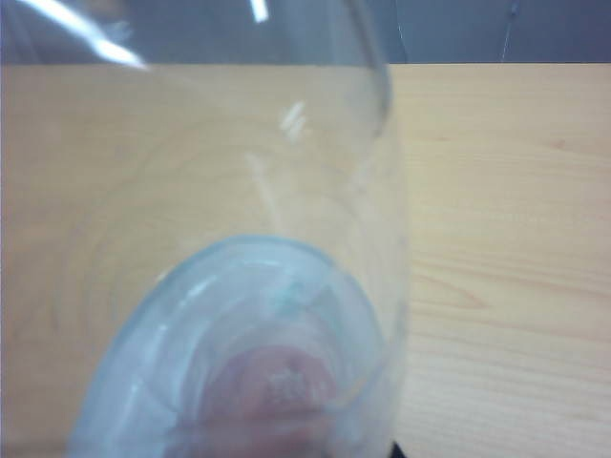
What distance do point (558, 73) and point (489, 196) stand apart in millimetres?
249

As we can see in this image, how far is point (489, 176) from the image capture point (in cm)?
33.5

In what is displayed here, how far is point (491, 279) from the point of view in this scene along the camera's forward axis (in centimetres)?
25.4

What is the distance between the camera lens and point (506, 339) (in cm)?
22.2

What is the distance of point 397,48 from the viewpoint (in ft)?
5.38

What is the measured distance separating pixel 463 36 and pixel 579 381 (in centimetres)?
158.6

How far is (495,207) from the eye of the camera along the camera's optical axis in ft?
1.00

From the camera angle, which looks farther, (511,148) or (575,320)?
(511,148)

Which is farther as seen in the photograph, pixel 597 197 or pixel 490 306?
pixel 597 197

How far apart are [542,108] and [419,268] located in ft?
0.82

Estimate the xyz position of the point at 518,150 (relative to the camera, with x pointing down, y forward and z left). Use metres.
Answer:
(-0.064, 0.359, -0.171)

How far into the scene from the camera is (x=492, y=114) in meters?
0.41

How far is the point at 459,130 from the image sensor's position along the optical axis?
39.6 cm

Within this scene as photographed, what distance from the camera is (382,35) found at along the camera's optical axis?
5.341 ft

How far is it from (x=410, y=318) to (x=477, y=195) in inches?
5.01

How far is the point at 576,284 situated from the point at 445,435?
121mm

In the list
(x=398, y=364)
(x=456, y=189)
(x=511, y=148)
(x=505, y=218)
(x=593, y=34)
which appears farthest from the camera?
(x=593, y=34)

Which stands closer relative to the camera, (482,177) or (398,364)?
(398,364)

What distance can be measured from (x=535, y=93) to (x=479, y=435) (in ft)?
1.21

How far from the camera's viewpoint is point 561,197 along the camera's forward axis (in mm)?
305

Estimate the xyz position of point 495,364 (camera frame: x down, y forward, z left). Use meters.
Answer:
(0.067, 0.212, -0.090)

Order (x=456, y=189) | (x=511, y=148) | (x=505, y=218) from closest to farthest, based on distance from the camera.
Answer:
(x=505, y=218) < (x=456, y=189) < (x=511, y=148)

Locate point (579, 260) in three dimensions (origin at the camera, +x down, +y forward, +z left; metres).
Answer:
(0.019, 0.258, -0.159)
